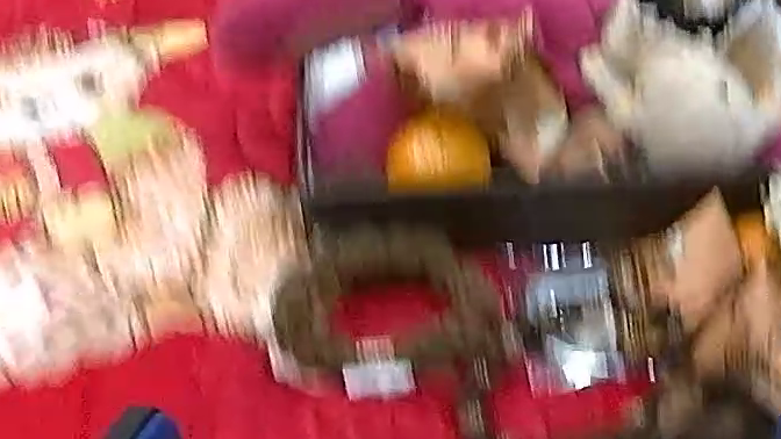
If the wrist rolled 180 degrees so the camera is upside down, would the cream plush at (687,102) show up to the left or right of the brown scrunchie?
Left.
Stitching this image onto the right end of a panorama, would the black tray at (617,209) sit nearer the stitch line than the far edge?
No.
Suppose the cream plush at (687,102) gets carried past the brown scrunchie to its far side. Would it go left or right across the image?
Left.
